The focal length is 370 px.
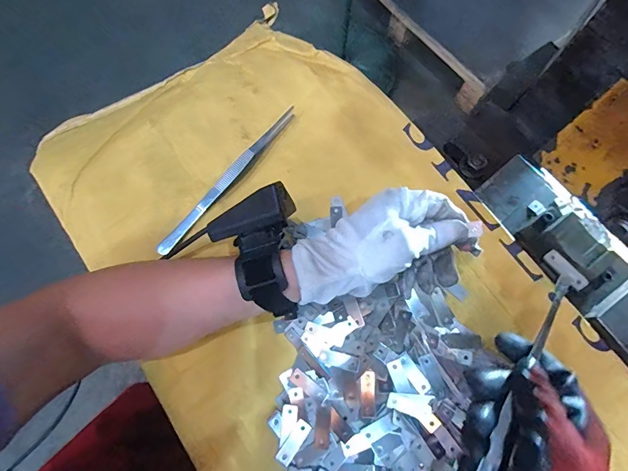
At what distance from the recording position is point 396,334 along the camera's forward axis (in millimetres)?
317

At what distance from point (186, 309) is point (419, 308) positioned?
0.200 metres

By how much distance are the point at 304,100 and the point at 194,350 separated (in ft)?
0.887

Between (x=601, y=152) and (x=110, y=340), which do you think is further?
(x=110, y=340)

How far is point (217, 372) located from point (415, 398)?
166mm

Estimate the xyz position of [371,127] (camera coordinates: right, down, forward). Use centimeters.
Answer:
(6.0, -11.3, 38.6)

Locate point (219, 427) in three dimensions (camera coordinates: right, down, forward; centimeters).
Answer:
(-7.7, 15.7, 30.2)

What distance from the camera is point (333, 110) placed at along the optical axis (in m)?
0.390

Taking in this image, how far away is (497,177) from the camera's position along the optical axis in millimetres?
366

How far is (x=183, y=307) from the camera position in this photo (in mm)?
286

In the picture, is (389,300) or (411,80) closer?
(389,300)

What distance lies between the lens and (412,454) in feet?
0.951

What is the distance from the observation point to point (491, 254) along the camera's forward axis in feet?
1.161

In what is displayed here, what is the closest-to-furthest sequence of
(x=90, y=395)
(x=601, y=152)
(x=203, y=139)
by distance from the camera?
(x=601, y=152), (x=203, y=139), (x=90, y=395)

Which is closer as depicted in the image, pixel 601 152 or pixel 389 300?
pixel 601 152

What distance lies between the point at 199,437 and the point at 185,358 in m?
0.065

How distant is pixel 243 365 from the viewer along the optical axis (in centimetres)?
31.5

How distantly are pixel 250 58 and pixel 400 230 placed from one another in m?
0.273

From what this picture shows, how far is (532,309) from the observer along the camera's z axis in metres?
0.340

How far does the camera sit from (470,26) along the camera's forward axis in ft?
3.814

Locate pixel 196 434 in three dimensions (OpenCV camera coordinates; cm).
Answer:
(-9.8, 16.5, 30.4)

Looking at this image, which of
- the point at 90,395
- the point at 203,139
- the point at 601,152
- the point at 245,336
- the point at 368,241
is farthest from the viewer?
the point at 90,395

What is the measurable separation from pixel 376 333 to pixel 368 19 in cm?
115.4
